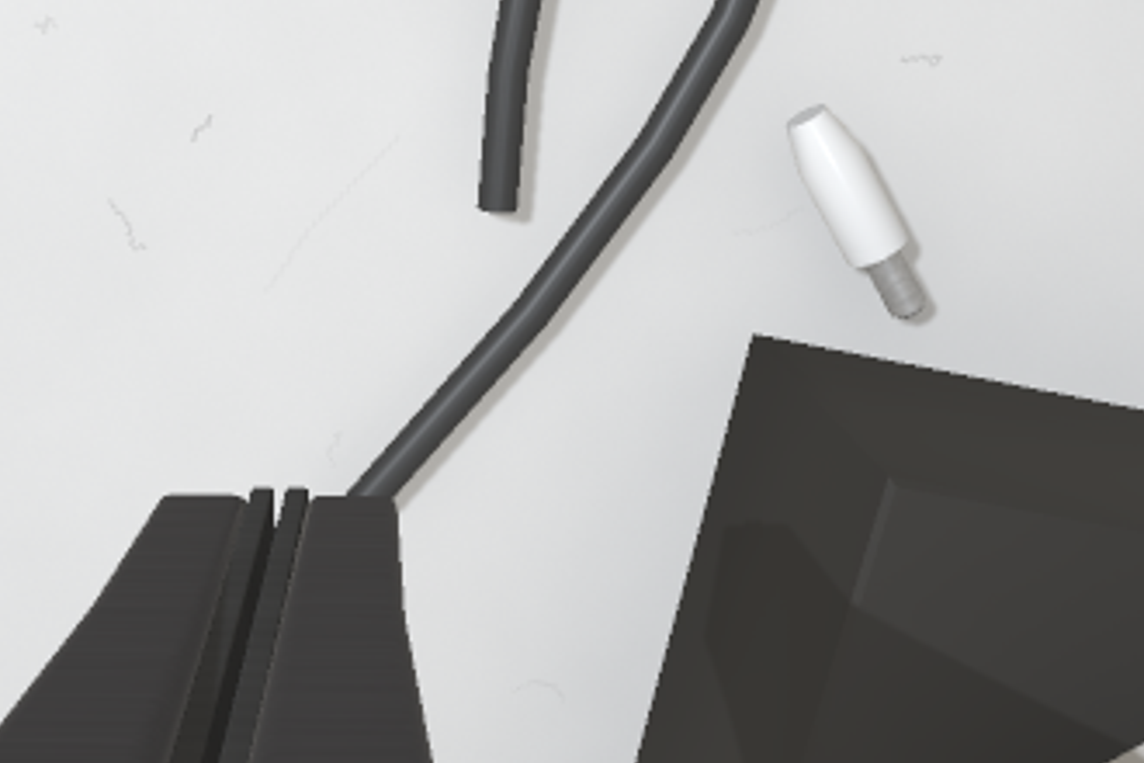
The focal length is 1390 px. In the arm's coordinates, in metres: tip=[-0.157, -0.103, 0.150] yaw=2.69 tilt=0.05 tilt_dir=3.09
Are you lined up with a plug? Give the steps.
Plug: pixel (854, 206)
Where the gripper would land: (323, 257)
Offset right in the image ~ 0.073 m
Offset up in the image ~ 0.010 m
Image right, in the arm's axes = (cos(yaw), sin(yaw)) = (cos(2.69), sin(2.69)) = (-0.900, 0.436)
Image up, in the arm's axes = (-sin(yaw), cos(yaw)) = (-0.436, -0.900)
Move = offset right * image right + offset up * image up = 0.073 * (-0.900, 0.436) + 0.010 * (-0.436, -0.900) = (-0.070, 0.023) m
Goal = tip + move = (-0.157, -0.103) + (-0.070, 0.023) = (-0.227, -0.080) m
Distance to move = sqrt((-0.070)**2 + 0.023**2) = 0.074 m
Lined up (within 0.02 m)? 0.074 >= 0.02, so no
